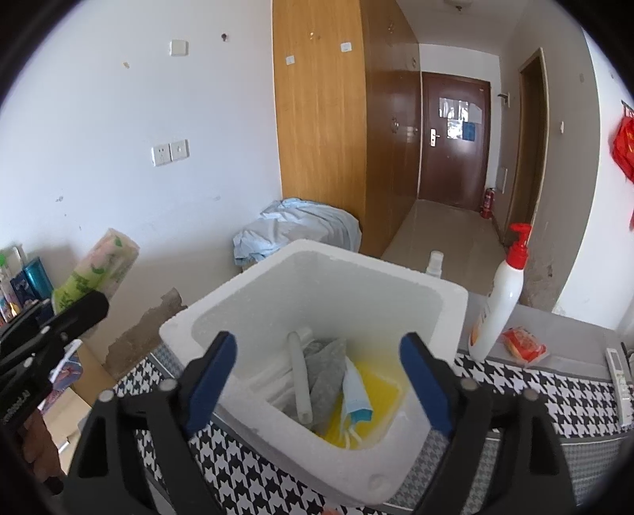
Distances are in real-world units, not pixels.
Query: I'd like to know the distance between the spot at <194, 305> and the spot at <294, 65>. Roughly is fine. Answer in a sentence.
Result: The segment joining the spot at <194, 305> and the spot at <294, 65> has a length of 1.5m.
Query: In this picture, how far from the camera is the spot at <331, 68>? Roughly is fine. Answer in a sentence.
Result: The range from the camera to the spot at <331, 68> is 1.0m.
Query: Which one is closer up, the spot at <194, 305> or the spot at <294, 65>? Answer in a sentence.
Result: Weighing the spot at <194, 305> against the spot at <294, 65> for camera distance, the nearer is the spot at <194, 305>.
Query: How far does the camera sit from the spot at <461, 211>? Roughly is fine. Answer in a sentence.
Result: The range from the camera to the spot at <461, 211> is 3.0m.
